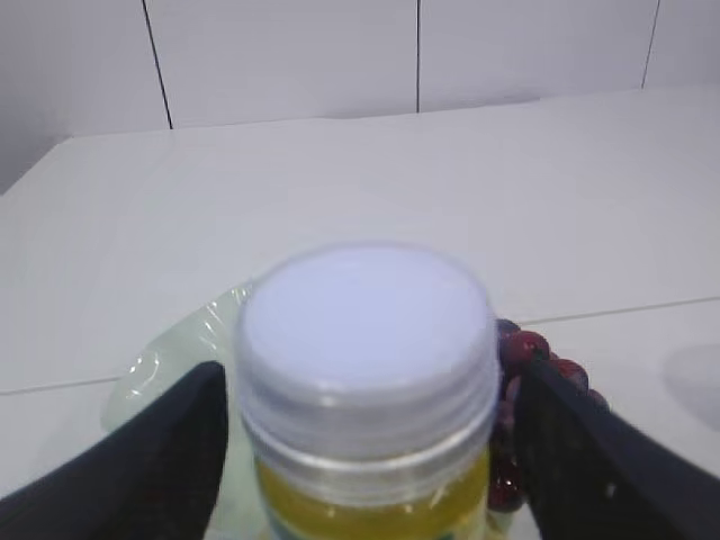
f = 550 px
Is the distance from the camera to point (126,233) greater than the distance to point (521,138)?
Answer: no
Could you check if point (574,35) is closer to the camera than 40 centimetres?
Answer: no
Give me the depth of point (352,159). [cm] Round it. Reply in plain English.
Answer: Close to 73 centimetres.
What distance separates point (161,55) from the camera? [cm] Round it. Reply in plain English.
Answer: Somewhere near 83 centimetres.
depth of point (357,108)
[cm] Round it. Reply in plain English.
Answer: I'd estimate 91 centimetres.
What's the camera depth reading for point (335,416)? [cm] Round it. Reply in plain English.
Answer: Around 7 centimetres.
What is the distance between point (521,138) and point (357,108), measured point to point? [cm] Round it. Reply in plain English.
Answer: Somewhere around 28 centimetres.
